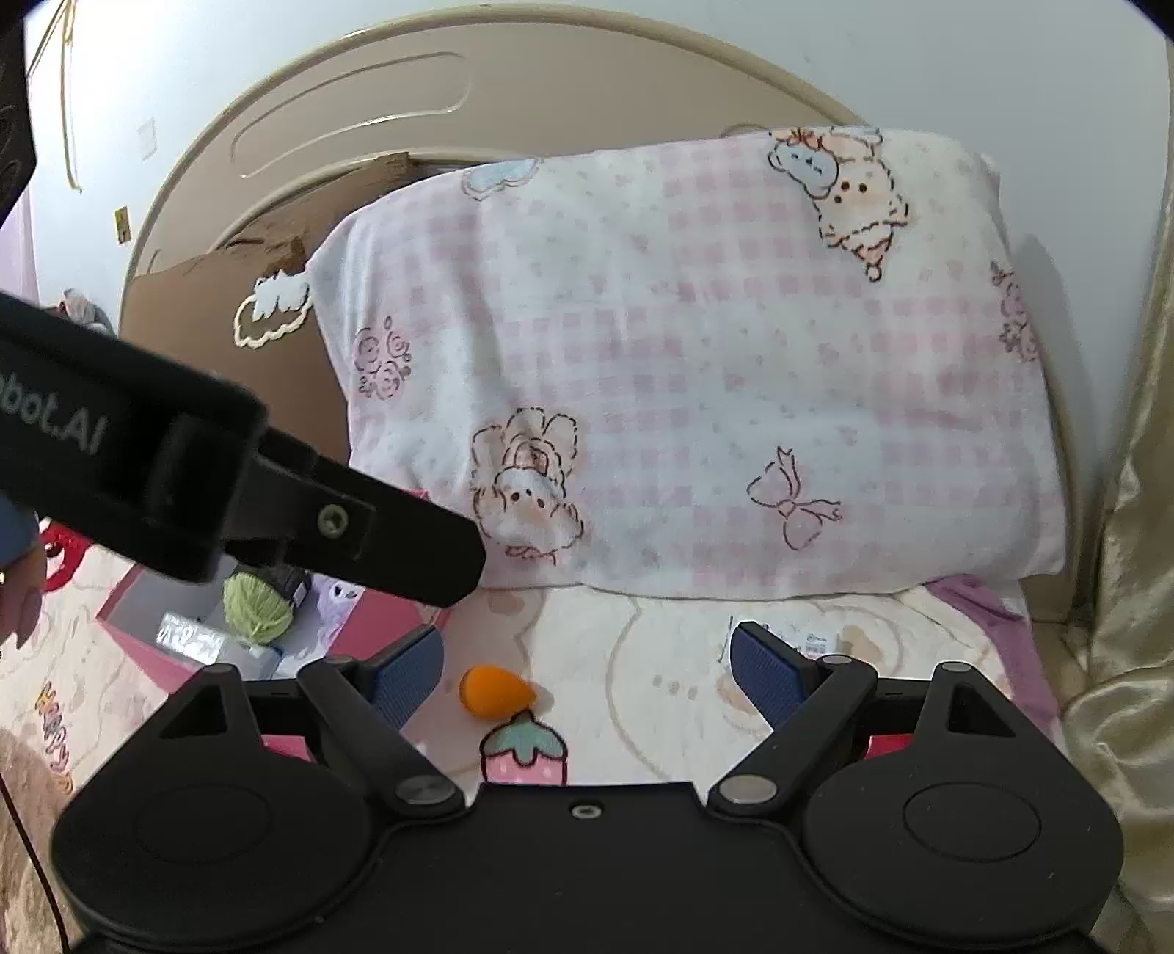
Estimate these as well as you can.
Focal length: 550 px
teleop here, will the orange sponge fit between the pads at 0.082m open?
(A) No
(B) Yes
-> (B)
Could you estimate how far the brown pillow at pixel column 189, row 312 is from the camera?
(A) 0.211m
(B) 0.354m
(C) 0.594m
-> (C)
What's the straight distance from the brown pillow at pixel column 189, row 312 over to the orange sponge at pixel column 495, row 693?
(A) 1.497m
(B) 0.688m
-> (B)
